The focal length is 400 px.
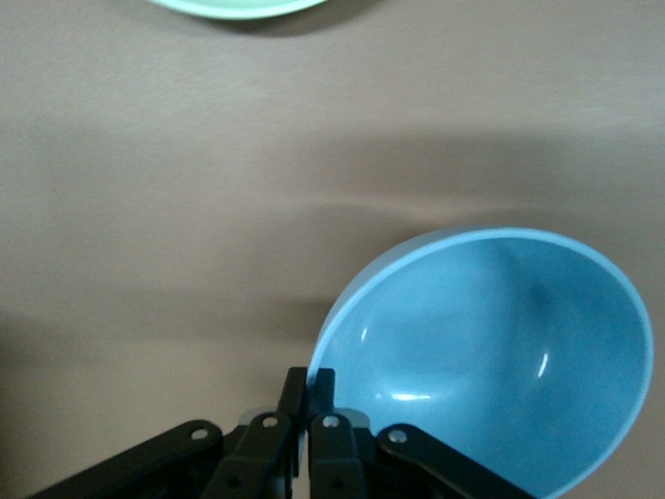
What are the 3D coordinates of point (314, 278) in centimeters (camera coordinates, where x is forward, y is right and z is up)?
(21.9, -1.2, -1.3)

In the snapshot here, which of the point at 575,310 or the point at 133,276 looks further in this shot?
the point at 133,276

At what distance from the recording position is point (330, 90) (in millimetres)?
191

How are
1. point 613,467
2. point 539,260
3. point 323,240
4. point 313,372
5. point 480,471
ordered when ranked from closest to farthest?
point 480,471, point 313,372, point 539,260, point 323,240, point 613,467

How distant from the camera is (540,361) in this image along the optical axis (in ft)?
0.609

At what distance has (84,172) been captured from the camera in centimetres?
20.6

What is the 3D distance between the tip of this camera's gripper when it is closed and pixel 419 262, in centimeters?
7.6

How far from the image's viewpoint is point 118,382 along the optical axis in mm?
244

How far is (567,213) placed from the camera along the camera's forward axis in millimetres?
205

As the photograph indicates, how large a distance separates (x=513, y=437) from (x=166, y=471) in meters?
0.152

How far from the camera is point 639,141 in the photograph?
19.3cm

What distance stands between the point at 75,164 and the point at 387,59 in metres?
0.165

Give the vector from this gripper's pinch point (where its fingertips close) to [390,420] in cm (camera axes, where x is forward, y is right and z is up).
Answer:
(3.0, 3.7, -1.8)

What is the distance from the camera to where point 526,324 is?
186 mm

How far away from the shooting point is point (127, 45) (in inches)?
7.38

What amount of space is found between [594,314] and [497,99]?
0.106 metres

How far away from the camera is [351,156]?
0.656ft

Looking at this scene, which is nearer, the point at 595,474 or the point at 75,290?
the point at 75,290

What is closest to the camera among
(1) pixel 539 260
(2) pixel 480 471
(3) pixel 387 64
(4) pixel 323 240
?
(2) pixel 480 471

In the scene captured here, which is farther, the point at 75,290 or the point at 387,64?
the point at 75,290

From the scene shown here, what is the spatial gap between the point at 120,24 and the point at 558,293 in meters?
0.231

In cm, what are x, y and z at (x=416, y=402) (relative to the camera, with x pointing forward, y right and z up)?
(19.9, 4.0, -7.4)

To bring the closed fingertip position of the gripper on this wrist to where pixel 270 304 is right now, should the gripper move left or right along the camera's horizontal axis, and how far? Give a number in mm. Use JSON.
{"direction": "left", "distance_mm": 26}

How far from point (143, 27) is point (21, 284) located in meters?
0.157

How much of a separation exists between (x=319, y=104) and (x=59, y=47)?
0.125 m

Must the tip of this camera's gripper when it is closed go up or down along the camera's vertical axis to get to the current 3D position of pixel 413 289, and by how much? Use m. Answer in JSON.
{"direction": "up", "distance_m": 0.046}

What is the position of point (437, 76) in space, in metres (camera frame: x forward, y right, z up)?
(0.188, 0.048, 0.083)
